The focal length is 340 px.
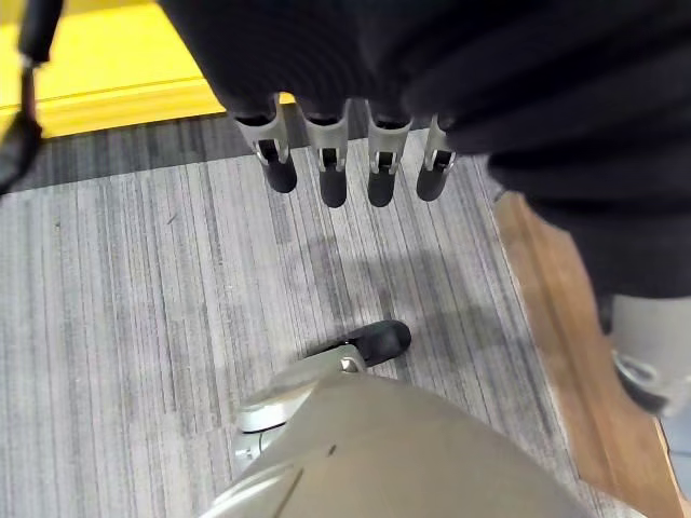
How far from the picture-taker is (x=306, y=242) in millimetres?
602

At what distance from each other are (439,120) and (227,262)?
57.4 cm

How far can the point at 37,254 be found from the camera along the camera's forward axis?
0.583 m

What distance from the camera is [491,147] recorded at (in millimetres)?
65

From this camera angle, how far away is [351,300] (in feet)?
1.906

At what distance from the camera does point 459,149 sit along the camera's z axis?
0.230 feet

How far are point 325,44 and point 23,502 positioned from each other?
77.0cm

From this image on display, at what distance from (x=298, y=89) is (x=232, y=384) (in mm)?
550

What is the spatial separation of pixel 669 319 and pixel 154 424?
0.642 m

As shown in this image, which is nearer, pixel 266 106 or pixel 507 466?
pixel 266 106

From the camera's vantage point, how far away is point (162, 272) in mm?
586

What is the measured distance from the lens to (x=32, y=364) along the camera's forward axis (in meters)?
0.551

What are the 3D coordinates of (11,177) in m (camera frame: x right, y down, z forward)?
(-0.147, -0.044, 0.144)

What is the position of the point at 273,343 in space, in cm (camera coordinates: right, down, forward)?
(-13.2, 10.8, 56.3)

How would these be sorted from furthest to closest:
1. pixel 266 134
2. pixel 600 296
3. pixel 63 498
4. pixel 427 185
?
pixel 63 498
pixel 427 185
pixel 266 134
pixel 600 296

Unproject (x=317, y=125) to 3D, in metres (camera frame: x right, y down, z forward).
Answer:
(-0.014, -0.060, 0.133)

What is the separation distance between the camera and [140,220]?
0.599 metres

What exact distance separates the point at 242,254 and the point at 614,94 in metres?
0.595

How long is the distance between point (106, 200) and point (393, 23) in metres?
0.716

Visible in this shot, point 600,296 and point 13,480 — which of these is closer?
point 600,296

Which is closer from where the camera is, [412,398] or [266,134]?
[266,134]

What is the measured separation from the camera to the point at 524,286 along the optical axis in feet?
1.950

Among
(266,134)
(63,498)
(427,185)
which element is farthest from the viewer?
(63,498)
